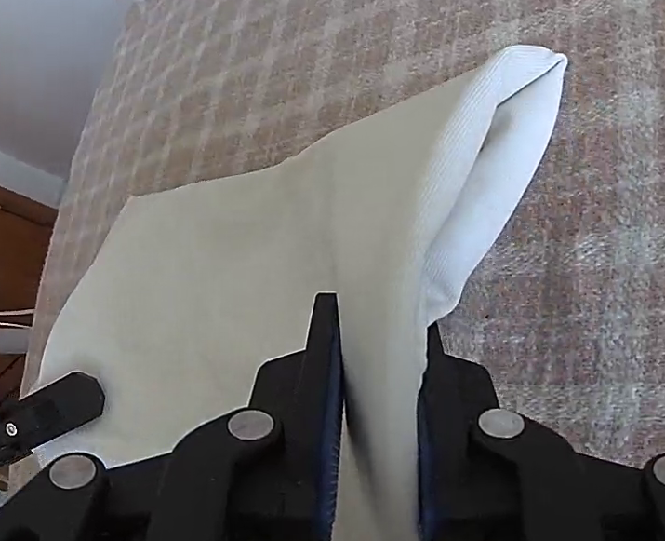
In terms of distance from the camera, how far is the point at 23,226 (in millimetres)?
1556

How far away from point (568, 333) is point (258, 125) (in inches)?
7.54

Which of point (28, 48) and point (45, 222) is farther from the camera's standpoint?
point (45, 222)

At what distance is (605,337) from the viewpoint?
0.419 ft

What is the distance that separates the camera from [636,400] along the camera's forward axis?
0.393ft

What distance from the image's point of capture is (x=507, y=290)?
0.497 ft

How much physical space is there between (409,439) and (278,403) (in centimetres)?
2.2

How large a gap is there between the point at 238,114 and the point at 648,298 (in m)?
0.230

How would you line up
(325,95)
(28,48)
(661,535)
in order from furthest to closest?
(28,48), (325,95), (661,535)

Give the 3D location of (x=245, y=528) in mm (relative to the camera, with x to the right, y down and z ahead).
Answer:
(-12, 35, 71)

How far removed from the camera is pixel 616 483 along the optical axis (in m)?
0.072

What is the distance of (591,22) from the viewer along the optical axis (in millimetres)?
151

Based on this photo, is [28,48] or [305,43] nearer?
[305,43]

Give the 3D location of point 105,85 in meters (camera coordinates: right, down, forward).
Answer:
(-0.237, -0.182, 0.536)

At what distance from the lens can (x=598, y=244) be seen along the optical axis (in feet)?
0.441

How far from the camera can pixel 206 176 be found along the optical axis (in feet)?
0.982

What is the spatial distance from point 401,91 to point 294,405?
5.86 inches
